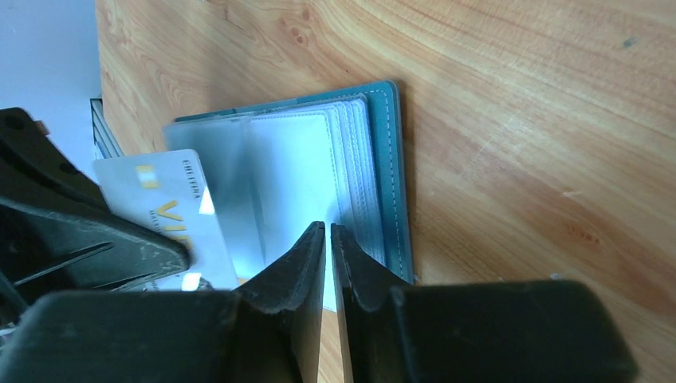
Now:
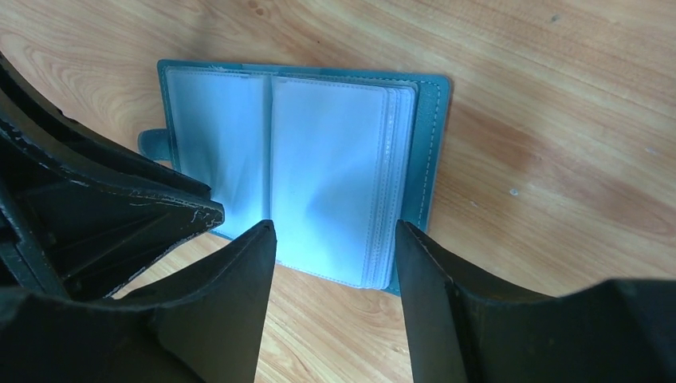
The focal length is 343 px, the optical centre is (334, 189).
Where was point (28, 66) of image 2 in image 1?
[157, 85]
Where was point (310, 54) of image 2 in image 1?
[339, 83]
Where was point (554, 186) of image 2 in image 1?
[614, 279]
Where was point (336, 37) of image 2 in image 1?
[363, 66]
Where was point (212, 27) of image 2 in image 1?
[265, 54]
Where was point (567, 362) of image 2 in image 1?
on the gripper
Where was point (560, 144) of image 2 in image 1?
[627, 223]
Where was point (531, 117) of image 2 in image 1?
[582, 179]
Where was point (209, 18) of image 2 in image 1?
[263, 46]
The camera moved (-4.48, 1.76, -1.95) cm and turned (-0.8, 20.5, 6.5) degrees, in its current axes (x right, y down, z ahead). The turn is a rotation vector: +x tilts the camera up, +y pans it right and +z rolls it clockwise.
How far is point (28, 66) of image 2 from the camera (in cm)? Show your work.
Match in image 1: (157, 85)
Lens distortion: small
Corrected for the turn = (157, 85) rotated by (0.8, -20.5, -6.5) degrees = (-63, 80)
Parallax in x = -63 - 28 = -91 px
Pixels from centre = -63 - 334 = -397 px
Depth = (focal length * move right - pixels from centre * move ahead) / parallax = (343 * (-4.48) - (-397) * (-1.95)) / (-91) = (-1536.64 - 774.15) / (-91) = -2310.79 / (-91) = 25.4 cm
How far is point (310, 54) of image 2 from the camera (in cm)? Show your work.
Match in image 1: (339, 83)
Lens distortion: small
Corrected for the turn = (339, 83) rotated by (0.8, -20.5, -6.5) degrees = (198, 78)
Parallax in x = 198 - 310 = -112 px
Pixels from centre = 198 - 334 = -136 px
Depth = (focal length * move right - pixels from centre * move ahead) / parallax = (343 * (-4.48) - (-136) * (-1.95)) / (-112) = (-1536.64 - 265.2) / (-112) = -1801.84 / (-112) = 16.1 cm
